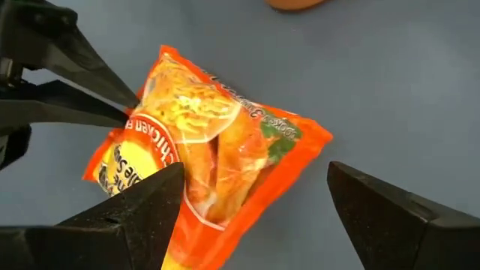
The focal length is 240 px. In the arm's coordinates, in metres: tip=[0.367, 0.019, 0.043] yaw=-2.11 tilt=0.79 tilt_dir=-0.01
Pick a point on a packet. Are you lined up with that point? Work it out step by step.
Packet: at (245, 145)
Spot straight below the gripper: (262, 175)
Error right in the picture ≈ -0.006 m
Error up in the picture ≈ 0.014 m
Picture right, in the arm's axes = (cos(yaw), sin(yaw)) = (cos(-2.11), sin(-2.11)) = (-0.513, -0.858)
Picture up, in the arm's axes = (-sin(yaw), cos(yaw)) = (0.858, -0.513)
Move = error right · picture right + error up · picture up = -0.006 · (-0.513, -0.858) + 0.014 · (0.858, -0.513) = (0.015, -0.002) m
Goal = tip + move = (0.367, 0.019) + (0.015, -0.002) = (0.382, 0.017) m
Distance to move = √(0.015² + (-0.002)²) = 0.015 m
Lined up (within 0.02 m)? 0.015 < 0.02, so yes
